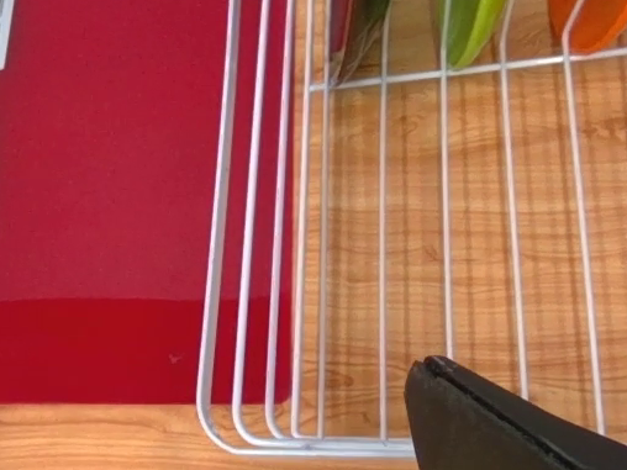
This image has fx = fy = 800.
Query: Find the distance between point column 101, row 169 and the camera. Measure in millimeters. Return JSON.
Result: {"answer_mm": 471}
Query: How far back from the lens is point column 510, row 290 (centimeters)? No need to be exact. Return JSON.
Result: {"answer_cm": 41}
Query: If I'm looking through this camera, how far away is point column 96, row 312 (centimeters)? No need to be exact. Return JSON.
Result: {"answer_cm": 44}
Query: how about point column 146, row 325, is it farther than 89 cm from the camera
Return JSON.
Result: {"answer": false}
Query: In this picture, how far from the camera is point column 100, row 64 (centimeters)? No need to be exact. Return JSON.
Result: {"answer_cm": 50}
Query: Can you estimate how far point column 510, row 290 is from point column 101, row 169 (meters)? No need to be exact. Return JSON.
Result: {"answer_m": 0.24}
